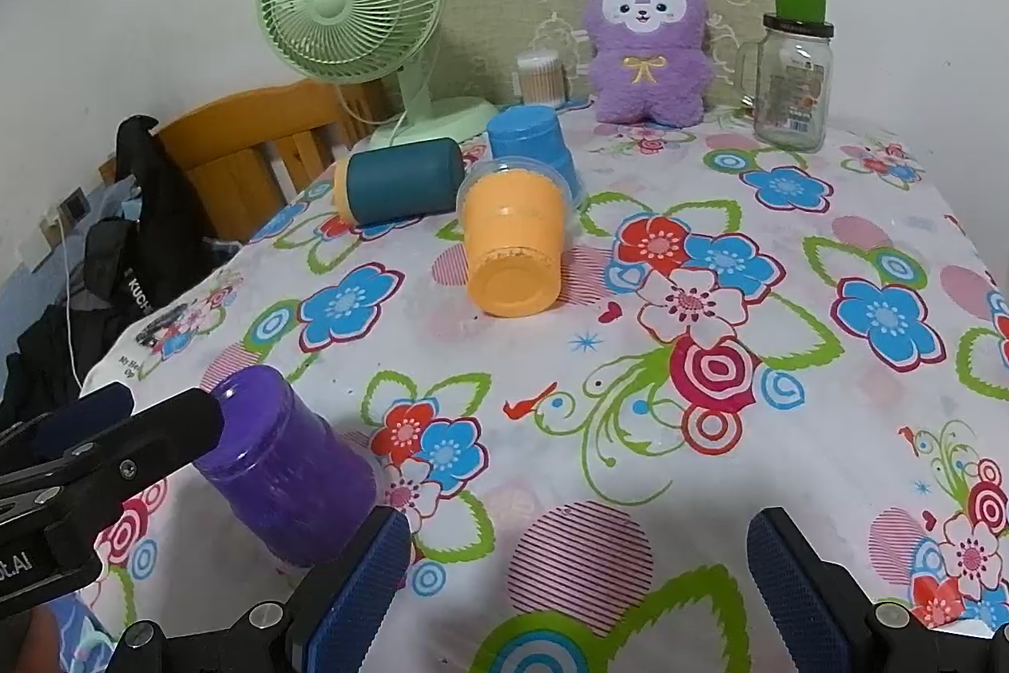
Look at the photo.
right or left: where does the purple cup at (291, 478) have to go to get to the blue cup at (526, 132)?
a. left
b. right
b. right
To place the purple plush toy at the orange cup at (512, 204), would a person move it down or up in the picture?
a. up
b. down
b. down
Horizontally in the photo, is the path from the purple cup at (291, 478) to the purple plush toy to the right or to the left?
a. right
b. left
a. right
